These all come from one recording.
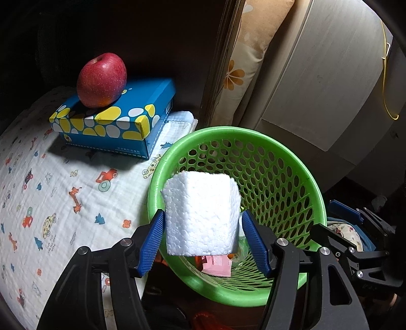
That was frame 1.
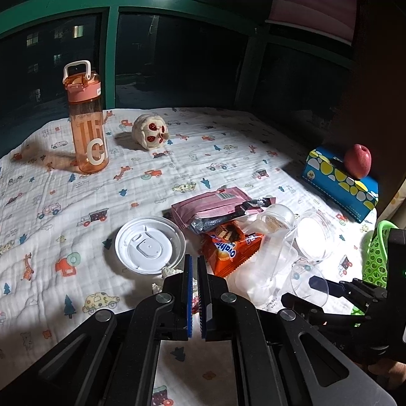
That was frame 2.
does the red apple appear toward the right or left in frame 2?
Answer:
right
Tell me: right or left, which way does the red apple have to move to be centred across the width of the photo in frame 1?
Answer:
right
